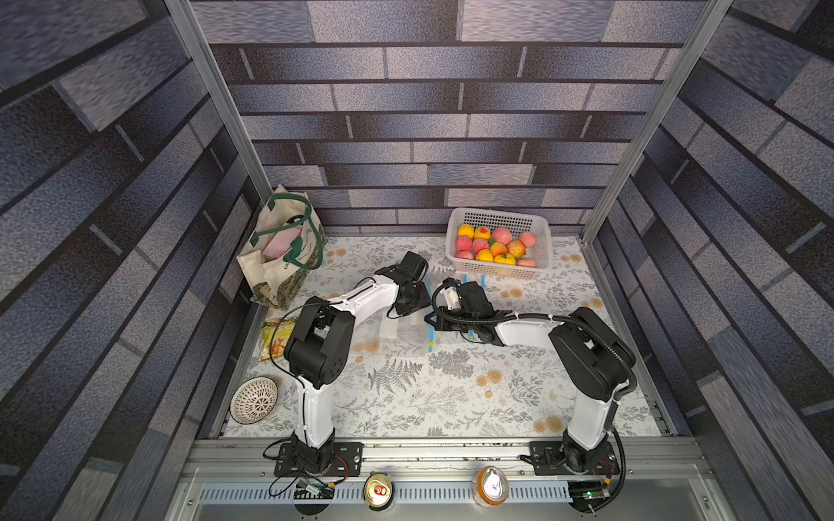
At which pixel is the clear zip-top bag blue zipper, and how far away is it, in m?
(413, 326), 0.977 m
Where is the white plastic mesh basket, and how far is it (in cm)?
(481, 242), 112.7 cm
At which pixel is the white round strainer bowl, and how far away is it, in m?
(254, 399), 0.831 m
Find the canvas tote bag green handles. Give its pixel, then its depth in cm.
(287, 246), 91.7 cm
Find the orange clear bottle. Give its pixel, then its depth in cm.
(491, 486), 62.4 cm
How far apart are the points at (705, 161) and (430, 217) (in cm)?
79.7
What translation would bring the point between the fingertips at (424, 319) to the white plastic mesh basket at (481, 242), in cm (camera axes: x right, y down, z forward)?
20.7, -24.1, 19.5
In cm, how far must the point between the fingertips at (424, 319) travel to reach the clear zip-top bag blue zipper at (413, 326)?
6.2
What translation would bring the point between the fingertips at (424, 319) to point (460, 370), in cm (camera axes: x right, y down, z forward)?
10.3, 14.1, -3.3
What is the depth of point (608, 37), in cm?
77.5
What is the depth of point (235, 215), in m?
0.951
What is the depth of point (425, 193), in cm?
114.0
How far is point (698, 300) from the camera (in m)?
0.765
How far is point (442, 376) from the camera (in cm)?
88.7
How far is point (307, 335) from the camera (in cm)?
53.0
